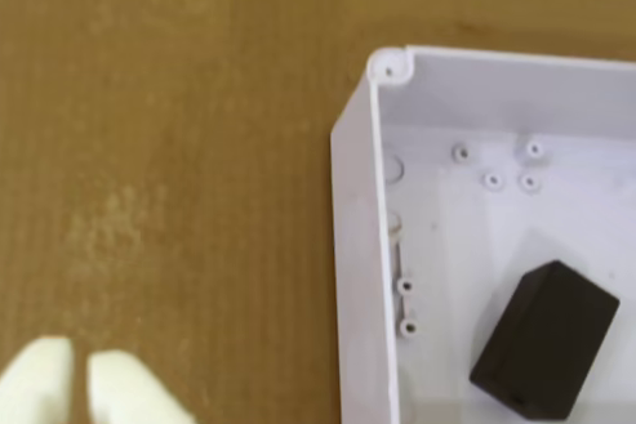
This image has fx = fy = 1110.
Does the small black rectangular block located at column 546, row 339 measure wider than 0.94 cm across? Yes
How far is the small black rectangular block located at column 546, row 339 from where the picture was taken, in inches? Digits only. 9.7
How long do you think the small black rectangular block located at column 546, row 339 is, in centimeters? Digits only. 3.4
